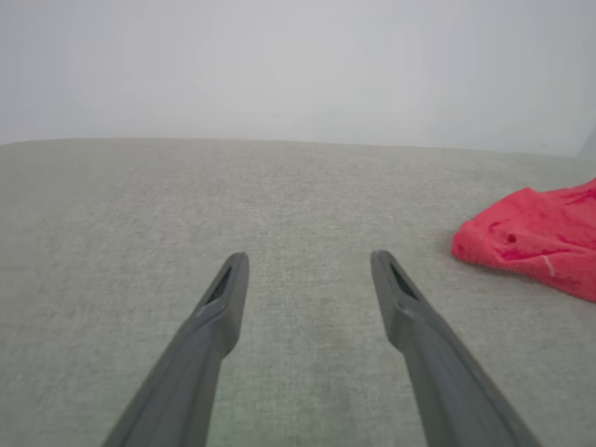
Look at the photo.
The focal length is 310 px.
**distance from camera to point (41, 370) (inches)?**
5.6 inches

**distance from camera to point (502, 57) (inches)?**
18.1 inches

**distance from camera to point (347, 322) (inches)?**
6.5 inches

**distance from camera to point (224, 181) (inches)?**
10.6 inches

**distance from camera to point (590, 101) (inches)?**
20.7 inches

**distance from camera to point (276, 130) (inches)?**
19.5 inches

